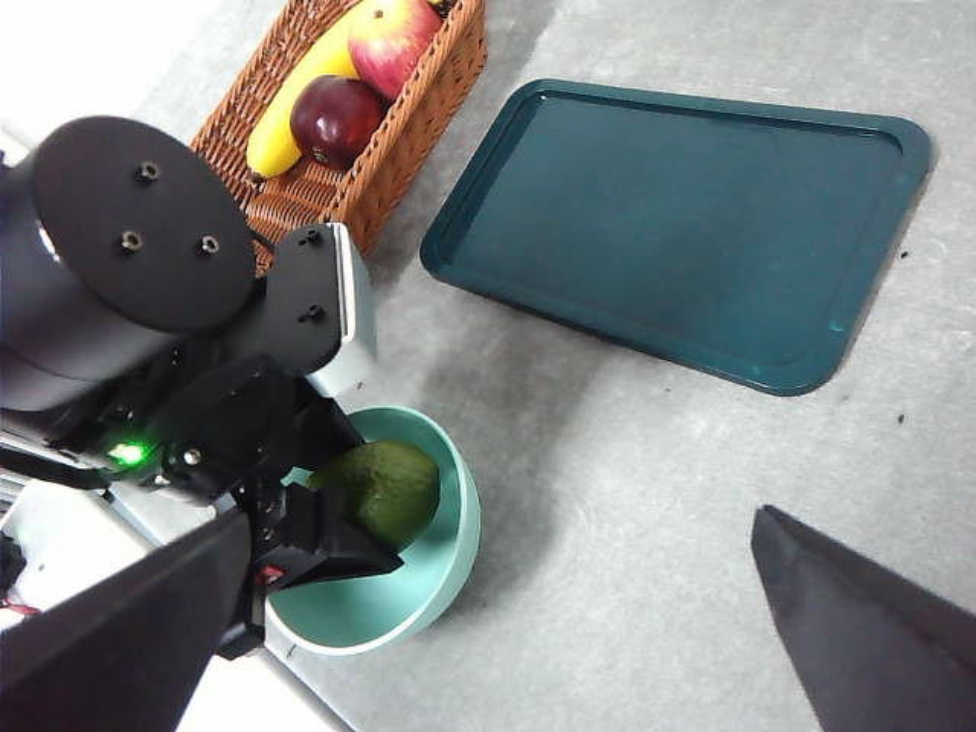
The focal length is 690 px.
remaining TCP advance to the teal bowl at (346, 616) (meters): 0.163
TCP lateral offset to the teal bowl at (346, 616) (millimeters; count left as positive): 75
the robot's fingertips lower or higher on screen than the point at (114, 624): higher
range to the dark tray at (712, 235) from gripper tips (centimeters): 29.7
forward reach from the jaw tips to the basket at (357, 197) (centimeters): 34.0
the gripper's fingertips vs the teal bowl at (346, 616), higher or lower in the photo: higher
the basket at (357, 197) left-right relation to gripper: left
